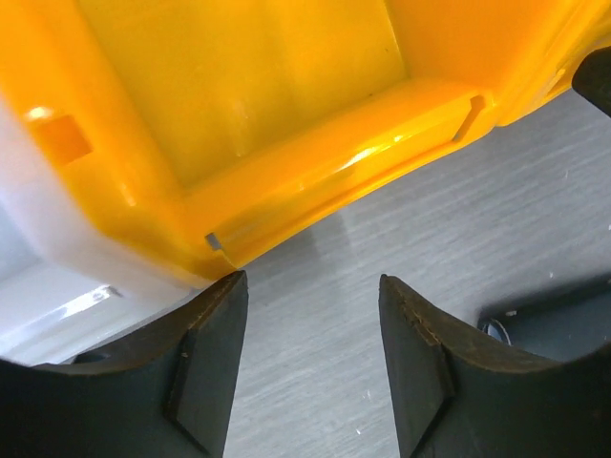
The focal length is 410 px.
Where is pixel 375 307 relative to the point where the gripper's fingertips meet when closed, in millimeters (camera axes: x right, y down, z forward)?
(32, 19, 46)

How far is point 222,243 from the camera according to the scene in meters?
0.122

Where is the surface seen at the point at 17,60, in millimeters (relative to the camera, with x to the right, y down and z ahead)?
(-59, -34, 86)

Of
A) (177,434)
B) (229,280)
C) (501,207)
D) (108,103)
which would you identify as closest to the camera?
(177,434)

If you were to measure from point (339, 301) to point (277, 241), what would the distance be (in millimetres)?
67

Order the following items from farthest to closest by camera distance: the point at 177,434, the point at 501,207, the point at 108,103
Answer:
the point at 501,207 > the point at 108,103 > the point at 177,434

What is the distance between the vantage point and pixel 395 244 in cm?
18.8

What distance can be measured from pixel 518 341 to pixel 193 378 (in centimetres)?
17.6

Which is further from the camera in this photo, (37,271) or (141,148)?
(37,271)

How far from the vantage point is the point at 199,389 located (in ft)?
0.292

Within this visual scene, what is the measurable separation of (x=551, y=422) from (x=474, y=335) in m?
0.043

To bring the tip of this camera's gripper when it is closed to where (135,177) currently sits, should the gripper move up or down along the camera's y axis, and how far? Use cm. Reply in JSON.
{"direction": "up", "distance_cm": 3.1}

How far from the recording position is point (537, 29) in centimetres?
10.9

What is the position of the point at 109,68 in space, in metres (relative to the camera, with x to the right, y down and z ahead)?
(-0.060, -0.049, 0.127)

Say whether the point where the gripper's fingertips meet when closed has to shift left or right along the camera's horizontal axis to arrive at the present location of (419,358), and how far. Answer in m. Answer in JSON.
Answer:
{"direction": "right", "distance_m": 0.023}

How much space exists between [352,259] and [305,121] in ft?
0.209

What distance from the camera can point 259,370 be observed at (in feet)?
0.613

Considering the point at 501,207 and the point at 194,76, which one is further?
the point at 501,207

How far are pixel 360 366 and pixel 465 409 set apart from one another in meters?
0.148

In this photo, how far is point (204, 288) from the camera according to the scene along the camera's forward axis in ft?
0.437

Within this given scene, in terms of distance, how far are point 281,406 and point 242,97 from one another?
5.54 inches

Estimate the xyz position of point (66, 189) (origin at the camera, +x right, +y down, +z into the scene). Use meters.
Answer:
(-0.054, -0.009, 0.095)

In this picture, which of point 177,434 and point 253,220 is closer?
point 177,434

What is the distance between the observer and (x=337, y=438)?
21.2cm

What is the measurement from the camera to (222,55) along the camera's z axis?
5.59 inches

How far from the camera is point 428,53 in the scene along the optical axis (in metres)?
0.146

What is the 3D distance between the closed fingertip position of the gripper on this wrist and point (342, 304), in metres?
0.046
